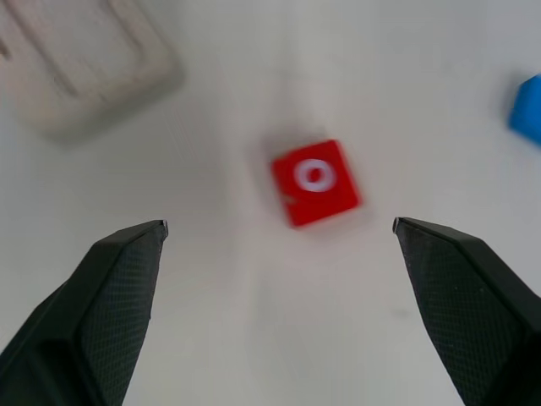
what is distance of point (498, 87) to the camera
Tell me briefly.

The depth of point (498, 87) is 18.6 centimeters.

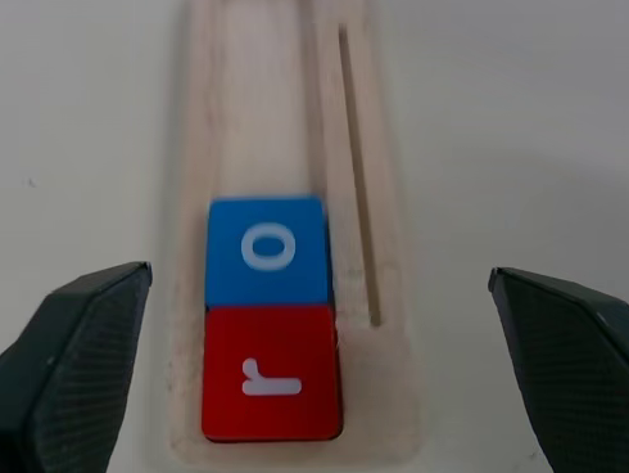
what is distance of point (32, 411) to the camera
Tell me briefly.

The depth of point (32, 411) is 5.5 centimeters.

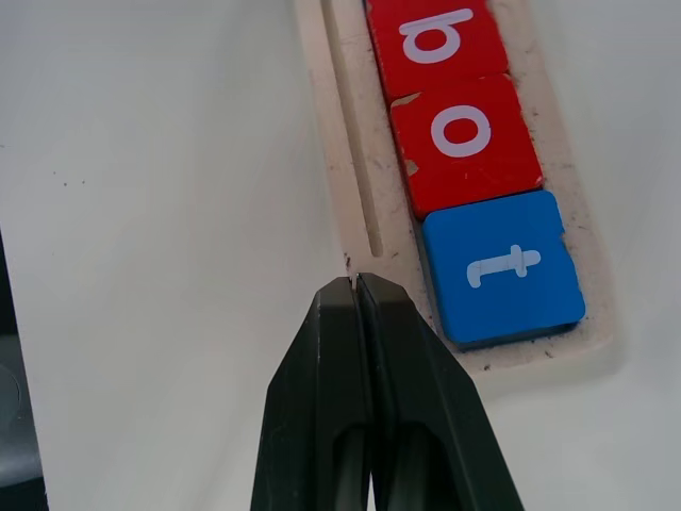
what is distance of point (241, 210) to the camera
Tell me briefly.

The depth of point (241, 210) is 13.8 centimeters.

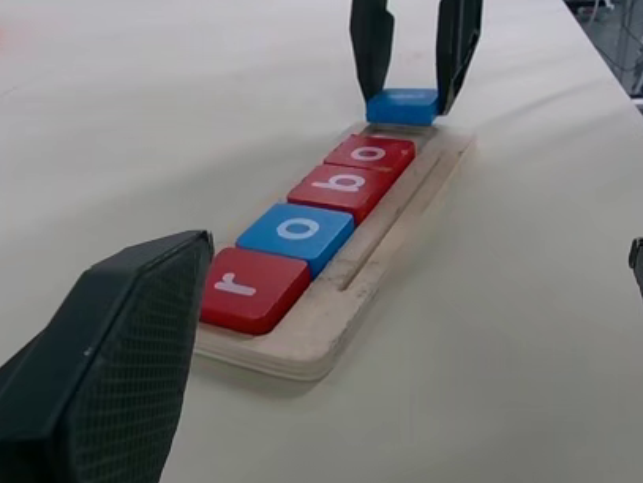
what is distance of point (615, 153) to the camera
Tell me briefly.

The depth of point (615, 153) is 28.1 centimeters.

